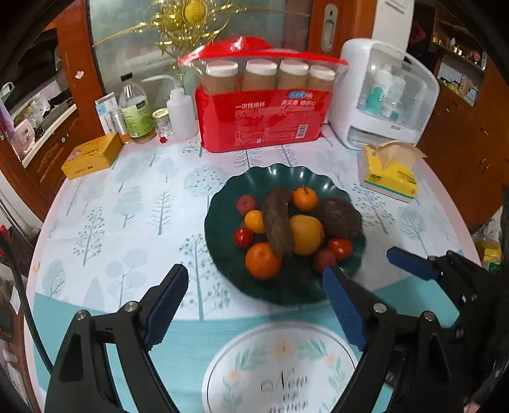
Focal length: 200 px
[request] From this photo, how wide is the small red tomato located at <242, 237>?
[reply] 3 cm.
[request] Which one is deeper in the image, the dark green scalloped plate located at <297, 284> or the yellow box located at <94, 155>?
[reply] The yellow box.
